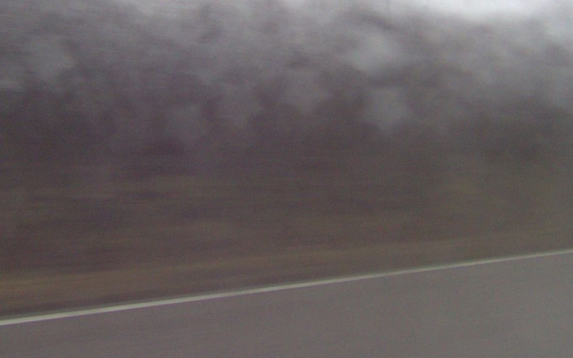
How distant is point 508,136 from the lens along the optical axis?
1814cm

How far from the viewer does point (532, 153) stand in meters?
17.8

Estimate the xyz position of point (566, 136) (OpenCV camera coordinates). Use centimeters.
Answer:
(783, -120, 1959)

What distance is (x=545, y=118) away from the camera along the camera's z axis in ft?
59.6

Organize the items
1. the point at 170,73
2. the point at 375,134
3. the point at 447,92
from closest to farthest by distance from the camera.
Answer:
the point at 170,73, the point at 375,134, the point at 447,92

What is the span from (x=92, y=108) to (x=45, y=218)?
105 inches

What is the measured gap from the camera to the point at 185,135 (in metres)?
11.3

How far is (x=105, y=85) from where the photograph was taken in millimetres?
10482

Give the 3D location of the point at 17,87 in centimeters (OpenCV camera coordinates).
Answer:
(-452, -147, 1028)

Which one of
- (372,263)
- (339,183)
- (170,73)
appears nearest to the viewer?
(372,263)

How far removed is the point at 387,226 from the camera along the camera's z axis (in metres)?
12.1

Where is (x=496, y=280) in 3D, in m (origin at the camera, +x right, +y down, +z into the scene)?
(2.23, 1.05, 7.44)

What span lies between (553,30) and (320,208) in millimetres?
11634

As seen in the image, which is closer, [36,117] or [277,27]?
[36,117]

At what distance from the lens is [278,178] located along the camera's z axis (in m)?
11.8

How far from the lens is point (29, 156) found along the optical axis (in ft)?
30.9

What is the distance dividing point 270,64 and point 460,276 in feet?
21.0

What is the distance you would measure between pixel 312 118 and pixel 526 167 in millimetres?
6577

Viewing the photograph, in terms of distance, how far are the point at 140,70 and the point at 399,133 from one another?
21.6ft

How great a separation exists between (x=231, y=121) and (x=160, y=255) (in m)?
3.16

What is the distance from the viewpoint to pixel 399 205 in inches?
513

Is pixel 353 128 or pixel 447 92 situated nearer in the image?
pixel 353 128

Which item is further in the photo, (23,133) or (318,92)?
(318,92)
